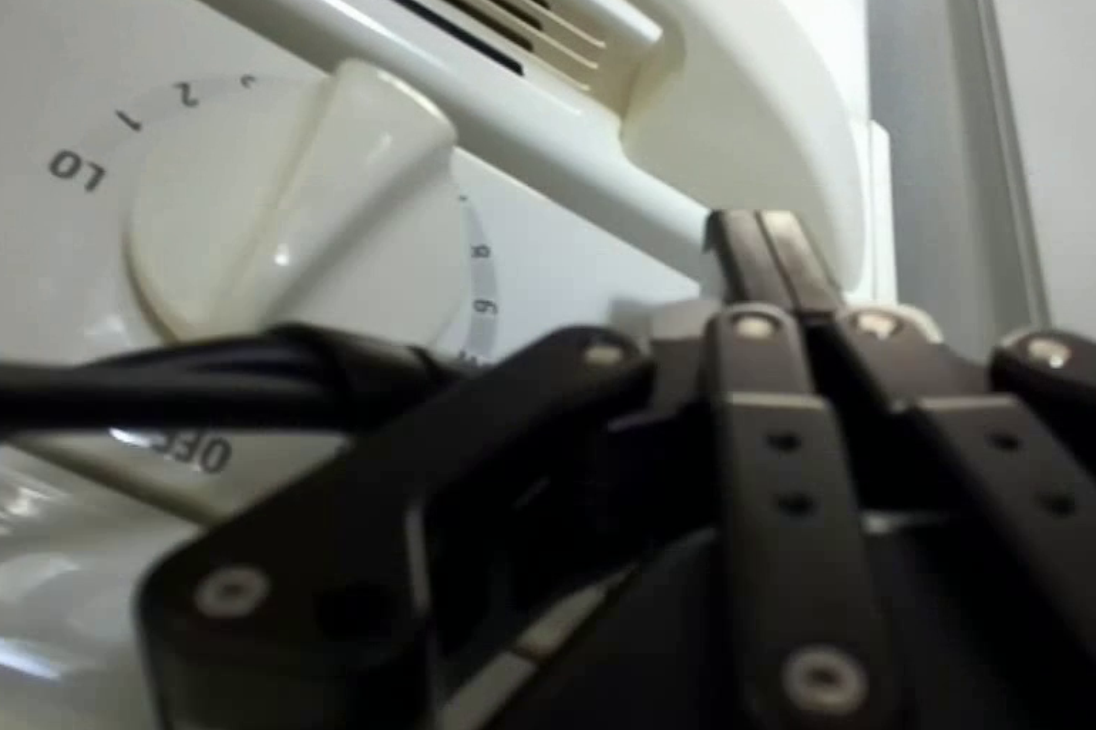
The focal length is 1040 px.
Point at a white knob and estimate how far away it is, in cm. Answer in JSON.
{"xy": [295, 219], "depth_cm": 15.1}
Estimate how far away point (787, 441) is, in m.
0.098
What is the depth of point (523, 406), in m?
0.110
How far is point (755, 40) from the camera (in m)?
0.222
